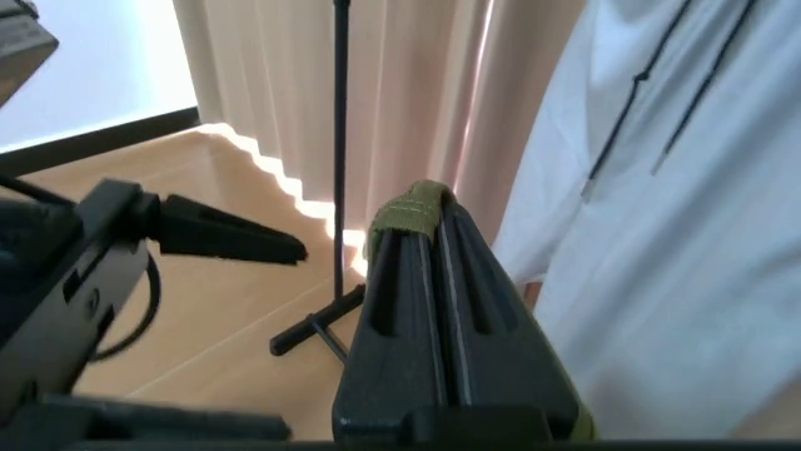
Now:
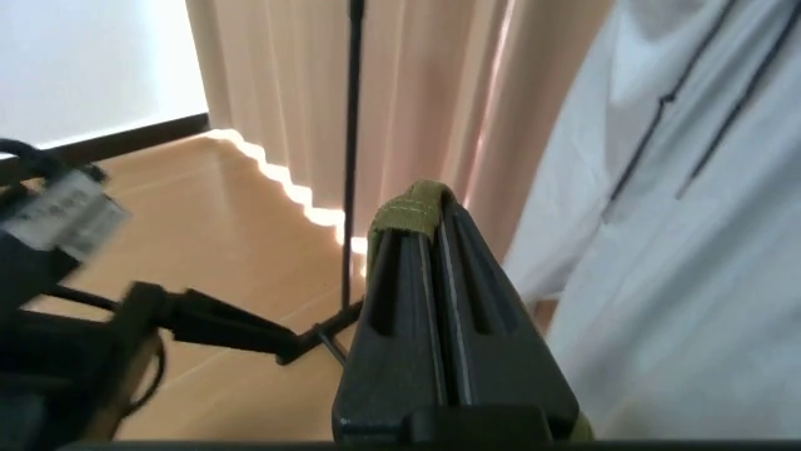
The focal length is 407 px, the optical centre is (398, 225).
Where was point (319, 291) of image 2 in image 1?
[312, 282]
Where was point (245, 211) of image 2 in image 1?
[237, 204]
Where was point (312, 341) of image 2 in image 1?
[306, 331]
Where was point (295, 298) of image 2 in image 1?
[288, 290]
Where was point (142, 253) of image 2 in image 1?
hidden
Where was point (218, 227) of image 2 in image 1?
hidden
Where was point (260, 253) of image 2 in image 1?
hidden
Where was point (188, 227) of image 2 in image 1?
hidden
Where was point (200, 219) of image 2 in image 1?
hidden
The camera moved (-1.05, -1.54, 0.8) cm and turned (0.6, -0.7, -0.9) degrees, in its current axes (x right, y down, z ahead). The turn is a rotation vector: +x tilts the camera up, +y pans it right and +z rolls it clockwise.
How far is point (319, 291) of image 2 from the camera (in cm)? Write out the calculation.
In image 1: (312, 282)
Lens distortion: small
Corrected for the turn = (312, 282) rotated by (-0.6, 0.7, 0.9) degrees = (316, 285)
Parallax in y = 285 − 291 = -6 px, too small to triangulate
Estimated depth ≈ 105.8 cm
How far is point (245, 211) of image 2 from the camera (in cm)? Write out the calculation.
In image 1: (237, 204)
Lens distortion: small
Corrected for the turn = (237, 204) rotated by (-0.6, 0.7, 0.9) degrees = (243, 206)
Parallax in y = 206 − 211 = -5 px, too small to triangulate
Estimated depth ≈ 127.9 cm
